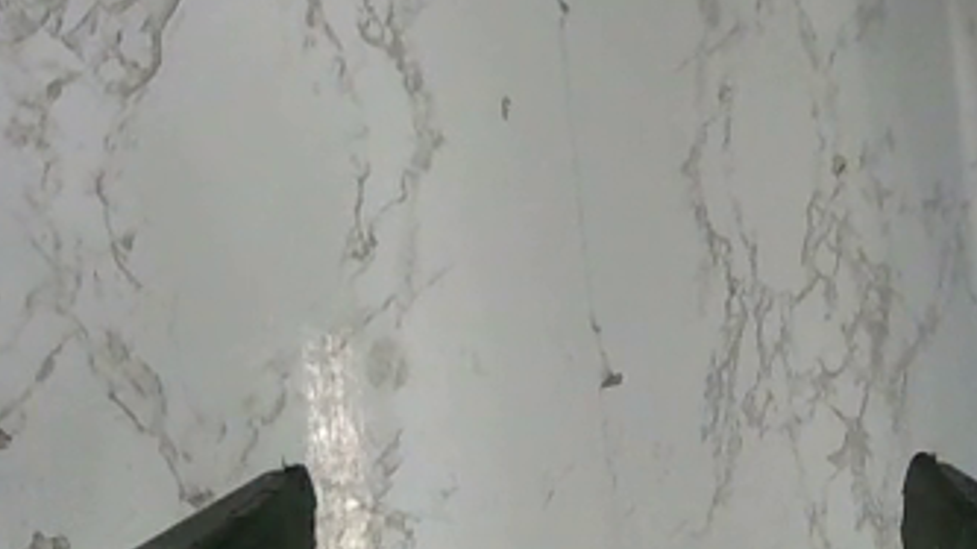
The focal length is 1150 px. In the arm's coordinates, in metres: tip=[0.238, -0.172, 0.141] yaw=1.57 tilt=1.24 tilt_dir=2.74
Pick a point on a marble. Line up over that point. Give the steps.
Marble: at (611, 192)
Spot straight below the gripper: (129, 518)
Error right in the picture ≈ 0.146 m
Error up in the picture ≈ 0.104 m
Picture right, in the arm's axes = (cos(yaw), sin(yaw)) = (cos(1.57), sin(1.57)) = (0.001, 1.000)
Picture up, in the arm's axes = (-sin(yaw), cos(yaw)) = (-1.000, 0.001)
Move = error right × picture right + error up × picture up = 0.146 × (0.001, 1.000) + 0.104 × (-1.000, 0.001) = (-0.104, 0.146) m
Target = tip + move = (0.238, -0.172) + (-0.104, 0.146) = (0.134, -0.026) m
Length of the move = √((-0.104)² + 0.146²) = 0.179 m
Lined up already (within 0.02 m)? 0.179 ≥ 0.02, so no
